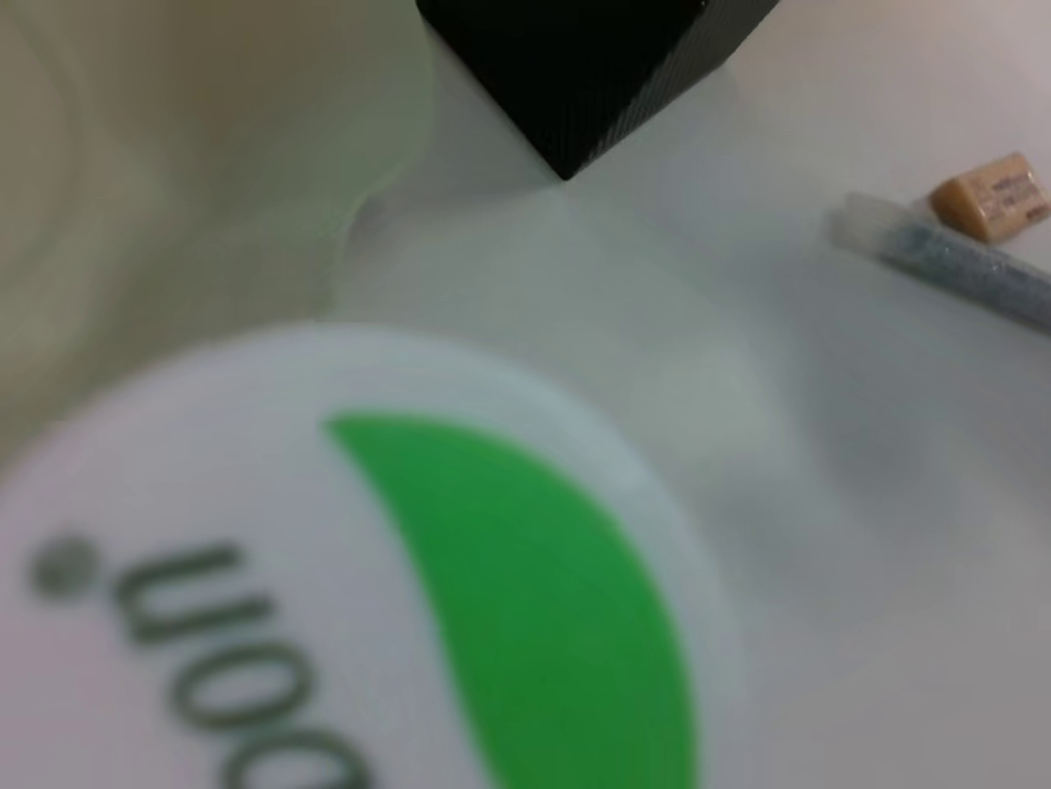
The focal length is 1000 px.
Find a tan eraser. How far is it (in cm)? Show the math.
Pixel: (991, 204)
Edge pixels: (977, 170), (1006, 238)
Apparent span = √((1006 − 977)² + (238 − 170)²) = 74 px
True span ≈ 2.2 cm
Distance = focal length × true span ÷ apparent span = 1000 × 2.2 ÷ 74 = 29.7 cm
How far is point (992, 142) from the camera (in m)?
0.33
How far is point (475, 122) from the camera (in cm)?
26.2
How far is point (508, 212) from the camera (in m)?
0.26
